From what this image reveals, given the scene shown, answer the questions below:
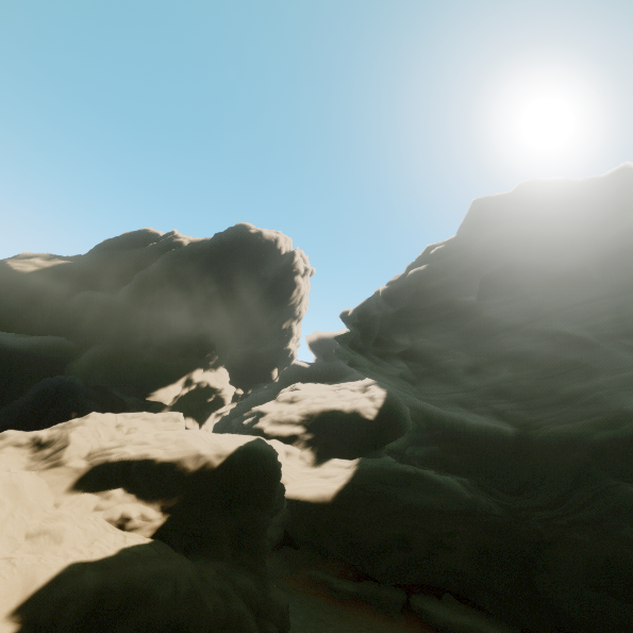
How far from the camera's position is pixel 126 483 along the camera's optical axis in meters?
10.7

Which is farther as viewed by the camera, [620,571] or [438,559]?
[438,559]

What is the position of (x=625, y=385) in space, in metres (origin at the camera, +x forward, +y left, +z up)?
(15.77, -13.83, -3.09)

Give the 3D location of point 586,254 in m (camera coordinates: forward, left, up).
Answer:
(10.73, -8.35, 1.92)

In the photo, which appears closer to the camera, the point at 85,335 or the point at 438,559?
the point at 438,559

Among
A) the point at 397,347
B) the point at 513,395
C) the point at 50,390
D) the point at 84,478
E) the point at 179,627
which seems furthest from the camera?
the point at 50,390

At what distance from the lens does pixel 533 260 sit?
1074 centimetres

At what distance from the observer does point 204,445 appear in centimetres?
1216

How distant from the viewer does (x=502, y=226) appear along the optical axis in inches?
506

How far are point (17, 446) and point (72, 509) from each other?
13.4 feet

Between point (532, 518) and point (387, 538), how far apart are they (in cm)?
796

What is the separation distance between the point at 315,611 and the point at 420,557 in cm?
630

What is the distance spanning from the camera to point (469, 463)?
1847cm

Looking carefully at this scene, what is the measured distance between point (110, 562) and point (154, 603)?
150cm

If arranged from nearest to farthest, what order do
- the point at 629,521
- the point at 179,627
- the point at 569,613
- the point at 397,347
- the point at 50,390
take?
1. the point at 179,627
2. the point at 397,347
3. the point at 569,613
4. the point at 629,521
5. the point at 50,390

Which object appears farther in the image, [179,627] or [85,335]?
[85,335]

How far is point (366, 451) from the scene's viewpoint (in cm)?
3209

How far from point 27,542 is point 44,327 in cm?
3911

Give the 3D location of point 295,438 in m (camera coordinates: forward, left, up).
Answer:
(33.23, 2.11, -11.81)

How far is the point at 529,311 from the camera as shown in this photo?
11815mm

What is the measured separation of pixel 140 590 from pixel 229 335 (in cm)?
3513

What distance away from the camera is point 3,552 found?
7.31 metres

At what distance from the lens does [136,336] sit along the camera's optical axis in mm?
34473
